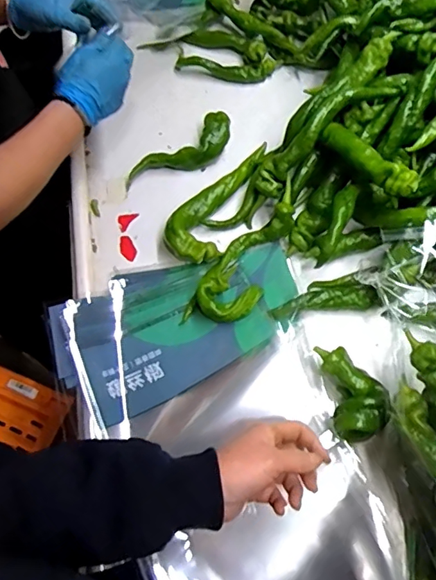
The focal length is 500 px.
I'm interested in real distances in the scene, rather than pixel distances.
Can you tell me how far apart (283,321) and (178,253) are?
0.17 m

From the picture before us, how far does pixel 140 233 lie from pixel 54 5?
12.00 inches

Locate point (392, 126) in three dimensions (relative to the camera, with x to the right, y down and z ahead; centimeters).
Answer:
(21.1, -19.9, 61.0)

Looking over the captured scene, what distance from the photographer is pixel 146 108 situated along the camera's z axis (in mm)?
822

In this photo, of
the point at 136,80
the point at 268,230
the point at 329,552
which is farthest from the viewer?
the point at 136,80

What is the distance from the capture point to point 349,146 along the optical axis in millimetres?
599

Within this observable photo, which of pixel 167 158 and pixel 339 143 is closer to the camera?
pixel 339 143

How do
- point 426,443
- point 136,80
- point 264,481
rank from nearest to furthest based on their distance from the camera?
point 264,481, point 426,443, point 136,80

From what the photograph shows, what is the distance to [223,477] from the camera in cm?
43.2

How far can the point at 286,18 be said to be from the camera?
0.81 metres

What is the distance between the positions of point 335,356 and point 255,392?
0.13 metres

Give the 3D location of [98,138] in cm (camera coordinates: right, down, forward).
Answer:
(-19.1, -24.2, 81.2)

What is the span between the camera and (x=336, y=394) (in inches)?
24.10

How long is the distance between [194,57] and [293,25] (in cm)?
16.7

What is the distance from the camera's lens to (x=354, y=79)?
24.74 inches

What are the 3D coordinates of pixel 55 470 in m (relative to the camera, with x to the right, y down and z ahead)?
(-0.133, 0.148, 0.415)

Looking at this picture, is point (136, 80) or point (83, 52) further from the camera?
point (136, 80)

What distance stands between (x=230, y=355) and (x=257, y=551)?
8.73 inches

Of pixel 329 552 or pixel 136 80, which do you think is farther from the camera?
pixel 136 80

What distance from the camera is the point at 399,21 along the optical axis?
2.123 feet

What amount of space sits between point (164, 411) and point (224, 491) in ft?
0.62

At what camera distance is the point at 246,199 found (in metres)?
0.71

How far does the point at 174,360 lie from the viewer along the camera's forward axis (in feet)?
2.11
